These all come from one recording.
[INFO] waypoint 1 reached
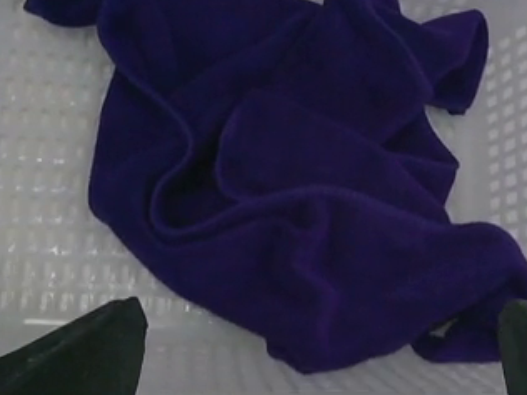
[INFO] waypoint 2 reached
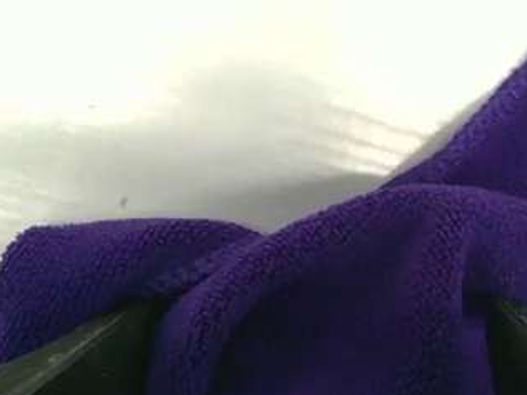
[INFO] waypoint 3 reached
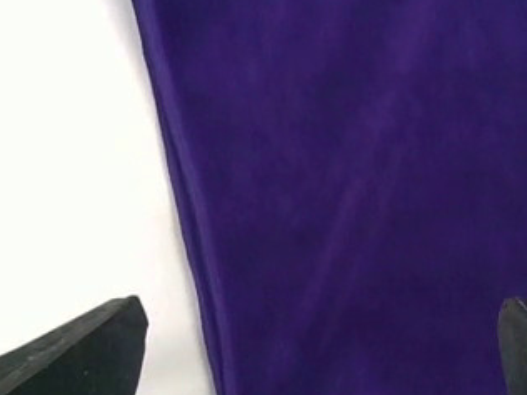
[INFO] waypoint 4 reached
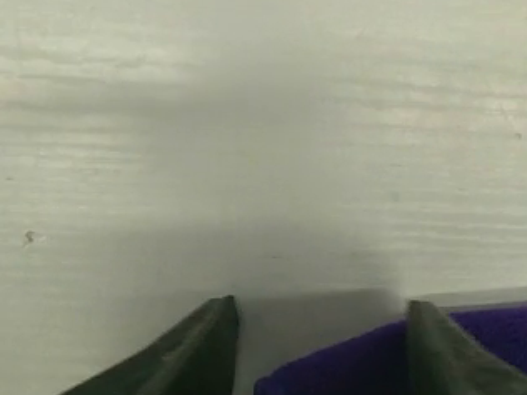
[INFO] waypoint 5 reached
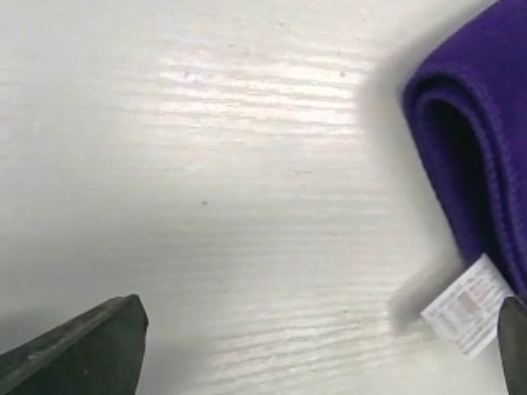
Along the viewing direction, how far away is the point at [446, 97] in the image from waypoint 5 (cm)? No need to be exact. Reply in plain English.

Seen from the camera, the point at [446, 97] in the image from waypoint 5 lies at a depth of 21 cm.

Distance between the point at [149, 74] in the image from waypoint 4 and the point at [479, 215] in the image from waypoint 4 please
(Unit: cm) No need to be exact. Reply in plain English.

The direct distance between the point at [149, 74] in the image from waypoint 4 and the point at [479, 215] in the image from waypoint 4 works out to 8 cm.

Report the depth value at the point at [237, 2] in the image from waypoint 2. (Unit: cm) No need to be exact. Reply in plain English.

The point at [237, 2] in the image from waypoint 2 lies at roughly 15 cm from the camera.

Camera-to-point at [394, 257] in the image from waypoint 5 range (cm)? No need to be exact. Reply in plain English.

The point at [394, 257] in the image from waypoint 5 sits 22 cm from the camera.

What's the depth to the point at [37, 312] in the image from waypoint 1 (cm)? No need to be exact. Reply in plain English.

The point at [37, 312] in the image from waypoint 1 has a depth from the camera of 33 cm.

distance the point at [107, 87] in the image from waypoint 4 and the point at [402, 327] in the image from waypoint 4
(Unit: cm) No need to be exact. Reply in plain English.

Straight-line distance, the point at [107, 87] in the image from waypoint 4 to the point at [402, 327] in the image from waypoint 4: 8 cm.

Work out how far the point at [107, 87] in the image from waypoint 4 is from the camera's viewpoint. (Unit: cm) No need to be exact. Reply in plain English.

The distance from the camera to the point at [107, 87] in the image from waypoint 4 is 14 cm.

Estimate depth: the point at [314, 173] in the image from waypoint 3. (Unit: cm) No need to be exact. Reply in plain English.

The distance between the lens and the point at [314, 173] in the image from waypoint 3 is 28 cm.

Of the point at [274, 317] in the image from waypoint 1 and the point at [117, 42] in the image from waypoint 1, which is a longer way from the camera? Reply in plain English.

Looking at the point at [274, 317] in the image from waypoint 1 and the point at [117, 42] in the image from waypoint 1, the one further back is the point at [117, 42] in the image from waypoint 1.

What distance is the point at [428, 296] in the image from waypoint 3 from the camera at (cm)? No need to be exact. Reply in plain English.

The point at [428, 296] in the image from waypoint 3 has a depth from the camera of 28 cm.

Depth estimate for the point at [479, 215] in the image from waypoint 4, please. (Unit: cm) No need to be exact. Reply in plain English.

The camera sees the point at [479, 215] in the image from waypoint 4 at a depth of 15 cm.

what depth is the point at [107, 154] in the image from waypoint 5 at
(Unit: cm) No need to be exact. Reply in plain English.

From the lens, the point at [107, 154] in the image from waypoint 5 is about 18 cm away.

